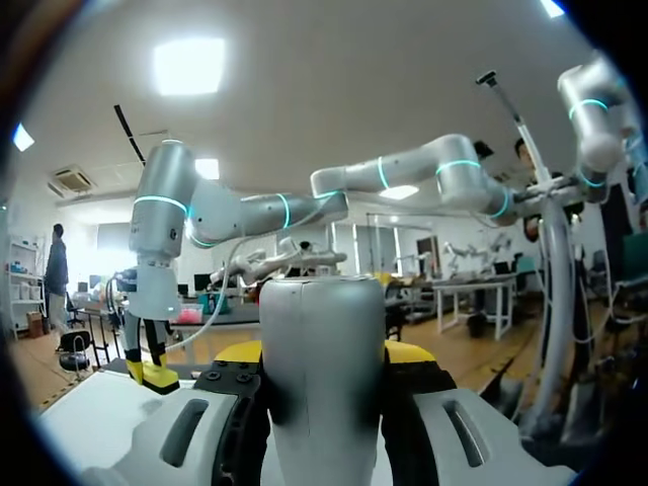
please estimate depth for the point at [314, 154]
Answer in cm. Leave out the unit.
274.2
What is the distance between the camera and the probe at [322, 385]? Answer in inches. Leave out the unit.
2.6
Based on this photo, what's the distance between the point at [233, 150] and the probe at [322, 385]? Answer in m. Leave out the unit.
2.954
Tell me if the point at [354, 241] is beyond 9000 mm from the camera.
No.
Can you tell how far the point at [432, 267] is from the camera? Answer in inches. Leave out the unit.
197.4
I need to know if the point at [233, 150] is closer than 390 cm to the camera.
Yes.
